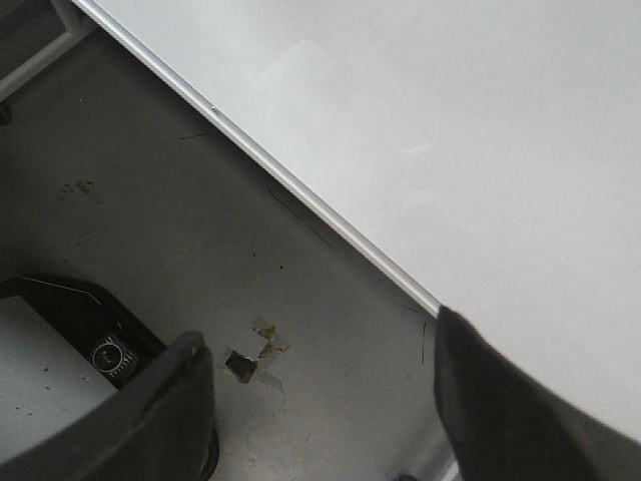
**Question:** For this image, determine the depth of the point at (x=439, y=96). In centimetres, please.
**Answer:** About 36.0 centimetres.

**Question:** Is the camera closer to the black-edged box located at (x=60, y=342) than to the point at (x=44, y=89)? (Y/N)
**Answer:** Y.

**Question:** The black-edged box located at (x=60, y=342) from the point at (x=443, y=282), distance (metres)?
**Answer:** About 0.669 metres.

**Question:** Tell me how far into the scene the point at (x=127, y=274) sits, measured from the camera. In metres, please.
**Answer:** About 1.064 metres.

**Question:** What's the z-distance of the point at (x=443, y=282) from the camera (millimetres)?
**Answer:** About 444 millimetres.

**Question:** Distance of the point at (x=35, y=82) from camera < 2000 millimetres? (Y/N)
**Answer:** Y.

